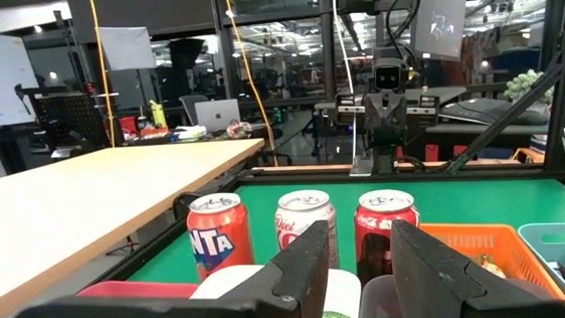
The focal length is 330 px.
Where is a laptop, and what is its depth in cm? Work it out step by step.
Location: (217, 112)
Edges: (198, 118), (238, 111)
Apparent size = √((238 − 198)² + (118 − 111)²) = 41 px
True size ≈ 29.7 cm
Distance from the camera = focal length × true size / apparent size = 330 × 29.7 / 41 = 239.0 cm
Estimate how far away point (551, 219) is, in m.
0.522
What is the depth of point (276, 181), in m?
0.808
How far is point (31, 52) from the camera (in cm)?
334.8
